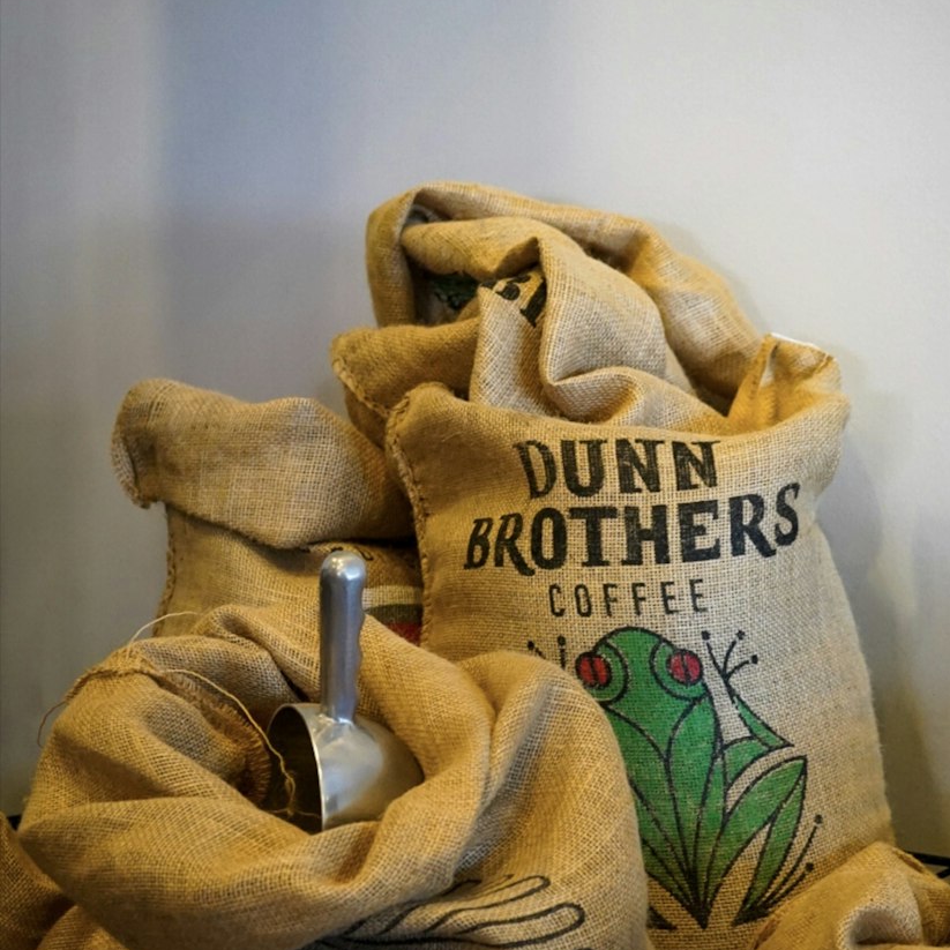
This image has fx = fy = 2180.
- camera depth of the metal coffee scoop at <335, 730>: 164.0 cm
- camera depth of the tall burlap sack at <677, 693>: 184.3 cm
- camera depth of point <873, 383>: 220.8 cm
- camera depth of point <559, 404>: 192.9 cm
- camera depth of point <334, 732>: 163.9 cm
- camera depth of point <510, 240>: 201.8 cm
